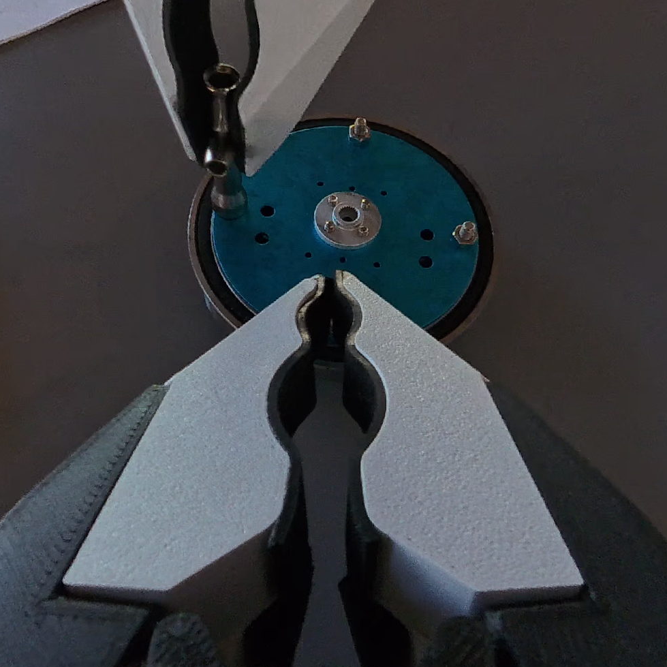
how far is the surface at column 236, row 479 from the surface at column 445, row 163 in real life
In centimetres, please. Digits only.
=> 13.6
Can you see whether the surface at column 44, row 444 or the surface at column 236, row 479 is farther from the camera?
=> surface at column 44, row 444
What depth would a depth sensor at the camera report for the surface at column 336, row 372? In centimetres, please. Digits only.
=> 17.1
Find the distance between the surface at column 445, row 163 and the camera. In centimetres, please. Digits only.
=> 17.9
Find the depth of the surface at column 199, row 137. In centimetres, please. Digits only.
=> 13.8
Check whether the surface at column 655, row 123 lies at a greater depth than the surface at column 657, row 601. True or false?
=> true
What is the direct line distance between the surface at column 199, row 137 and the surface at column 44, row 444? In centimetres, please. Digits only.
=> 9.5
